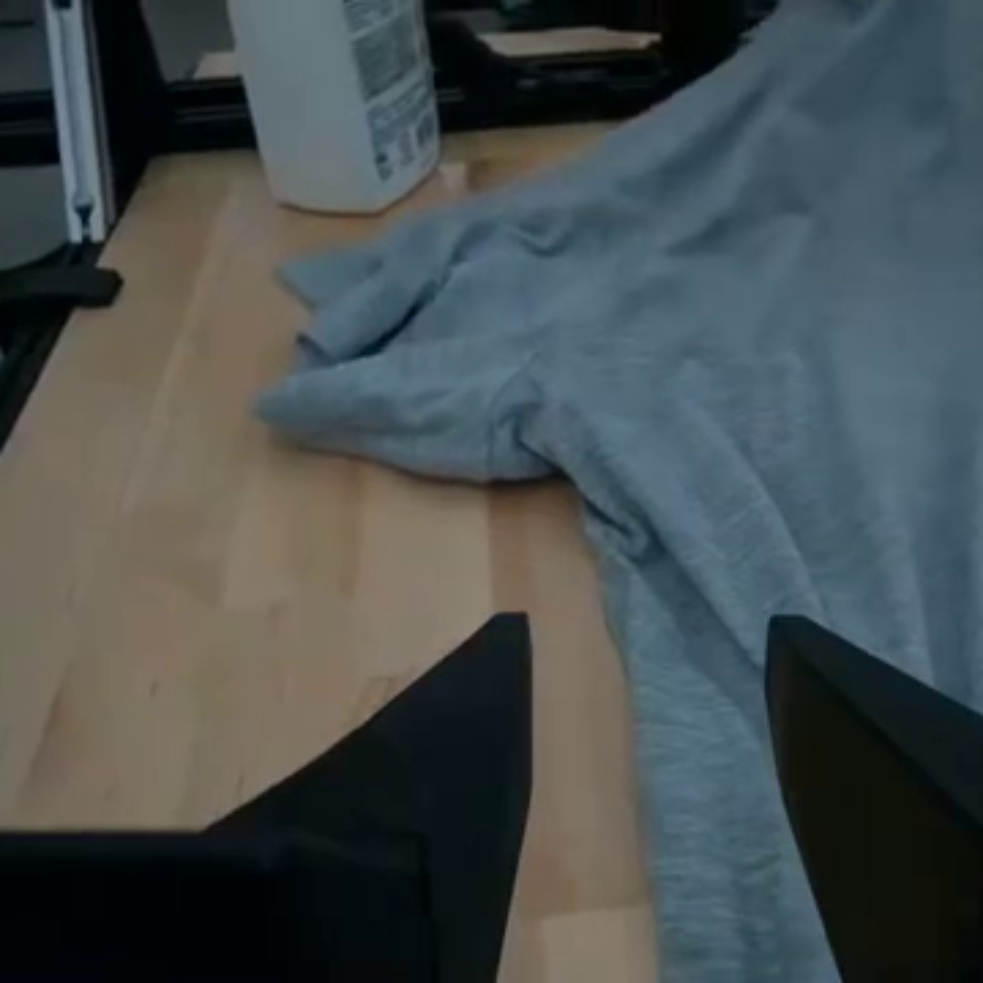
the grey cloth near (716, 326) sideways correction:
right by 0.052 m
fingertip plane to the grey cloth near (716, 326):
0.284 m
